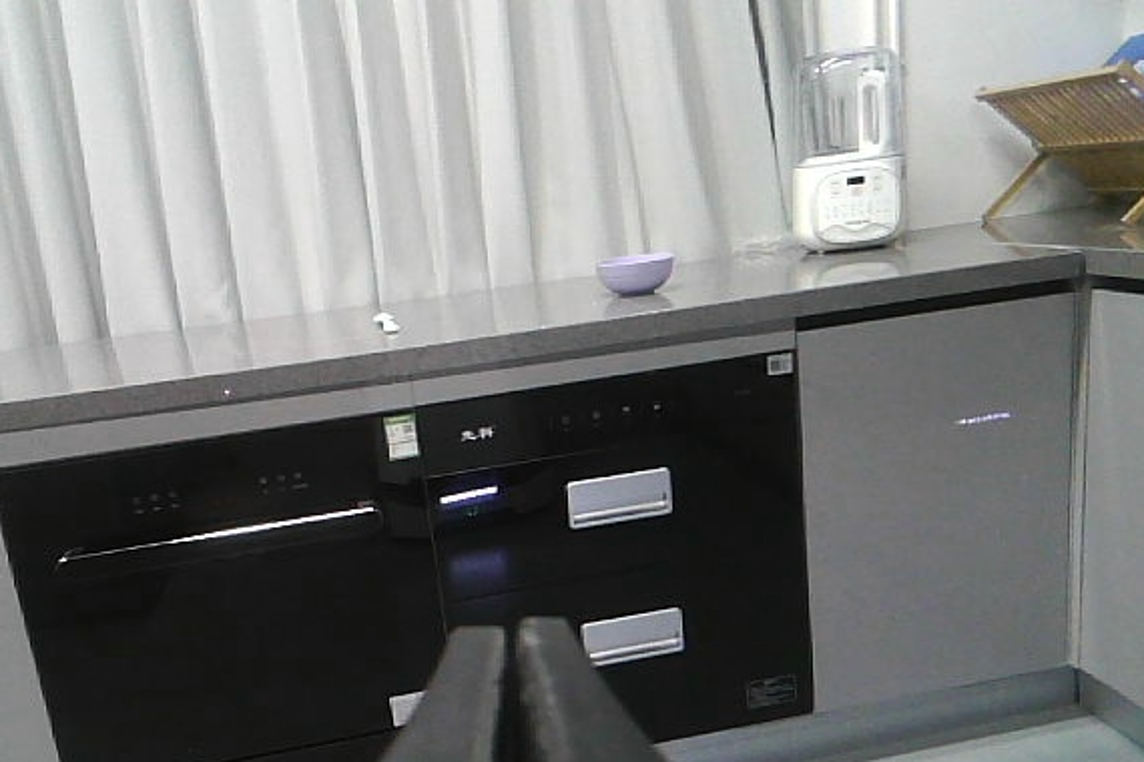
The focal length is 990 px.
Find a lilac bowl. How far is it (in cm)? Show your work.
Location: (631, 275)
Edges: (601, 278), (671, 271)
Size in pixels = √((671 − 601)² + (278 − 271)²) = 70 px
True size ≈ 11.4 cm
Distance = focal length × true size / size in pixels = 990 × 11.4 / 70 = 161.2 cm
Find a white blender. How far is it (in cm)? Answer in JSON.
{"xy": [849, 175], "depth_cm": 183.2}
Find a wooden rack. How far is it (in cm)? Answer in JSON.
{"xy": [1098, 121], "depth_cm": 184.9}
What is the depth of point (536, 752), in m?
0.096
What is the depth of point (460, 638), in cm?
10.9
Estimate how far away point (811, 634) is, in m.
1.638
